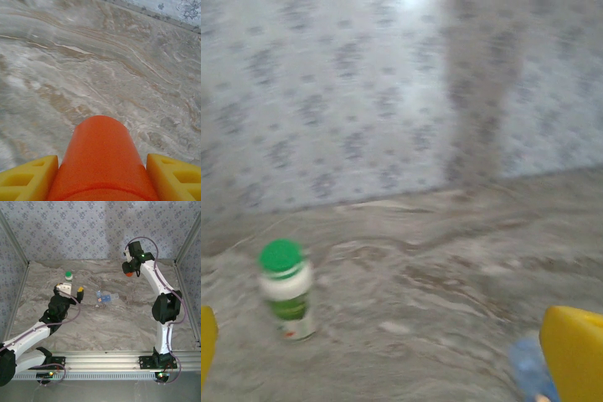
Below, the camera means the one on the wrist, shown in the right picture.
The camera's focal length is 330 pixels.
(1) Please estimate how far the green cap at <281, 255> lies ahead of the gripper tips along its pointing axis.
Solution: 18.5cm
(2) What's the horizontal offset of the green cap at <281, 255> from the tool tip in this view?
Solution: Left by 9.0cm
